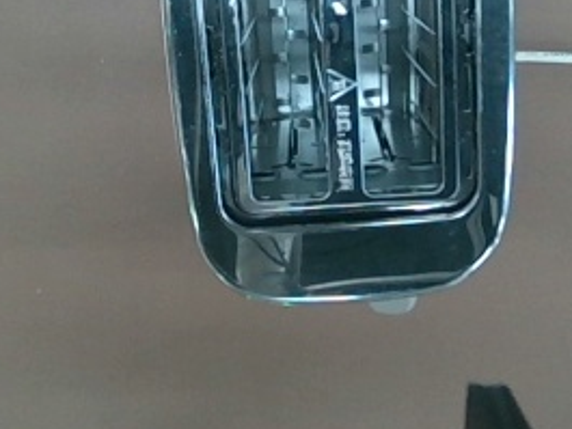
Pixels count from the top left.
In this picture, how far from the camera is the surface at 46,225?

23.2 inches

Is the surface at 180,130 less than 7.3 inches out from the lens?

no

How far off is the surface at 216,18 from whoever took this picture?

14.2 inches

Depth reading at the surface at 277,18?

15.3 inches

